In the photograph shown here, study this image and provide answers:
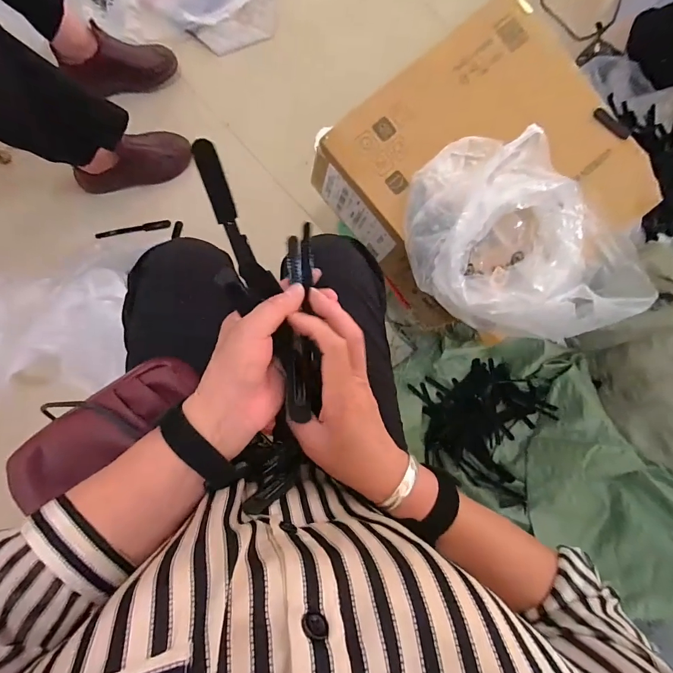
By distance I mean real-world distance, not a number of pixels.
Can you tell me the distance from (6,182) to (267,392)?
2.890 feet

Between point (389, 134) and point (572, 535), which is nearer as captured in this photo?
point (389, 134)

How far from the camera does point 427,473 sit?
309 millimetres

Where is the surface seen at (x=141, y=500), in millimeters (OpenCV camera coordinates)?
(-128, 108, 237)

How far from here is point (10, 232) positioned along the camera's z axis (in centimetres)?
73.2

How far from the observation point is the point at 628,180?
60.7 cm

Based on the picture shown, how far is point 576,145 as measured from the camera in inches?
23.31

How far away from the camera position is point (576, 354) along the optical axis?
82.0cm

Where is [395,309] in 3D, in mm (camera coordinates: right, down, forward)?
(118, -51, 786)

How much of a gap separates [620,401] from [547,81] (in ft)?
1.883

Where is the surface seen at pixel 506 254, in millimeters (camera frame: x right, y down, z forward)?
(241, -115, 567)

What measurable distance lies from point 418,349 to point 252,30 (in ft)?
2.595

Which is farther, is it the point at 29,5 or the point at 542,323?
the point at 29,5

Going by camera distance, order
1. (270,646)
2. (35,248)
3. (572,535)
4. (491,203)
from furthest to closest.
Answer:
(35,248), (572,535), (491,203), (270,646)

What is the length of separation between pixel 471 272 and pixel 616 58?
78.7 cm

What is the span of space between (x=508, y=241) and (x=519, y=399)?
0.378 meters

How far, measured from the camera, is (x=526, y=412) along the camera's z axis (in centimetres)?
78.6

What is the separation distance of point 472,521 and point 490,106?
0.559 metres

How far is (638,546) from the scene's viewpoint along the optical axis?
2.132 feet

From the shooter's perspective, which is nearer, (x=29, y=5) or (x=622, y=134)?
(x=622, y=134)

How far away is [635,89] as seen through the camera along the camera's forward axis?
37.42 inches

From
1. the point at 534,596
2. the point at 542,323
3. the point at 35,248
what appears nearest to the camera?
the point at 534,596

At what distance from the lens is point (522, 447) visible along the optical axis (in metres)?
0.762
